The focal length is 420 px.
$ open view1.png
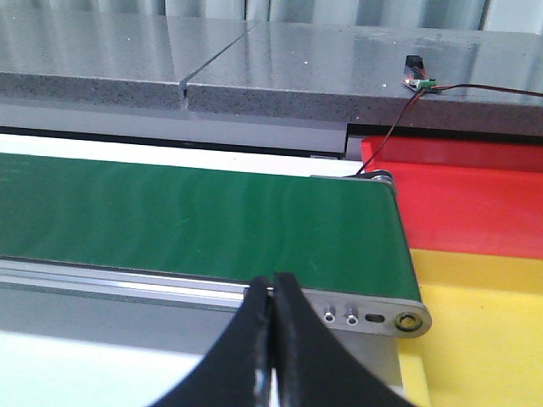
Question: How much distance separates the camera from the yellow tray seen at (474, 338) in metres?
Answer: 0.315

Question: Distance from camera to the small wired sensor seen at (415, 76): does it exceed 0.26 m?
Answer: Yes.

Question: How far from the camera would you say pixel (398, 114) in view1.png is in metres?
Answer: 0.536

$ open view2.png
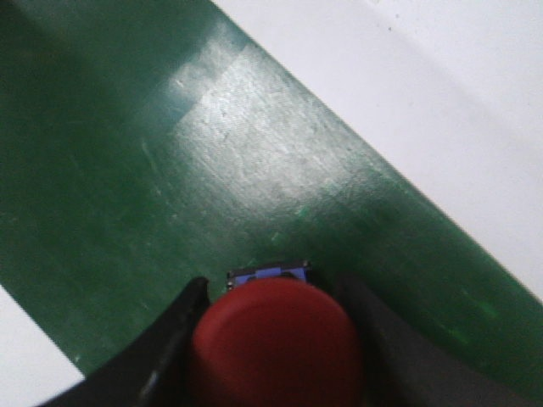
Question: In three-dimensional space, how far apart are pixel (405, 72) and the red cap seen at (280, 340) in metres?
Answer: 0.192

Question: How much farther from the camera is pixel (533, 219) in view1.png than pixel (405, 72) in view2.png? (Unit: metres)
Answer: 0.228

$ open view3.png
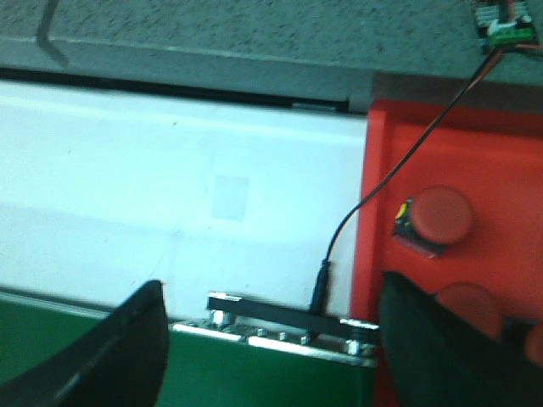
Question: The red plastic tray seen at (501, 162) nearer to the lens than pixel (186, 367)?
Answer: No.

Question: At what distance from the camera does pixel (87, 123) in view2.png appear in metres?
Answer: 0.175

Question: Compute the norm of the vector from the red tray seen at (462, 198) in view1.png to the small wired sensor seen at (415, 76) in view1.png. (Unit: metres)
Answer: 0.185

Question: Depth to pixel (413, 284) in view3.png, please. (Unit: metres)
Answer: 0.102

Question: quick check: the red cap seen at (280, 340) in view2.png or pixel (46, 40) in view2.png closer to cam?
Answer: red cap seen at (280, 340) in view2.png

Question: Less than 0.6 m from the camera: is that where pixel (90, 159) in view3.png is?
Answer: Yes.

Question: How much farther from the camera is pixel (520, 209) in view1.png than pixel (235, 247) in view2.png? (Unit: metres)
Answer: 0.315

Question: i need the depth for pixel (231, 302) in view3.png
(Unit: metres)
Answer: 0.289

